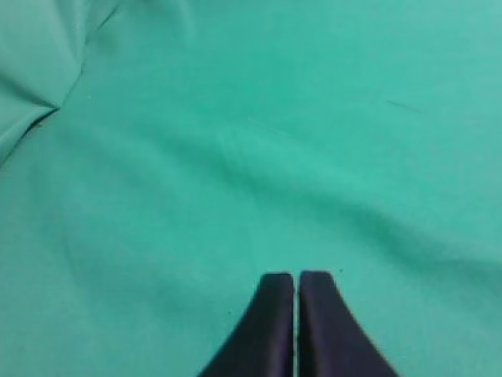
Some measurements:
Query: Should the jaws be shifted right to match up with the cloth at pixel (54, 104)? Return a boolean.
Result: false
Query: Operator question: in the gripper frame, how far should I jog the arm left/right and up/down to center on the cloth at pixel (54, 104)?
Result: 17.2 cm to the left, 4.8 cm down.
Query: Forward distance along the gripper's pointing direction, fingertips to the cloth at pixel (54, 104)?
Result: Approximately 32.0 cm.
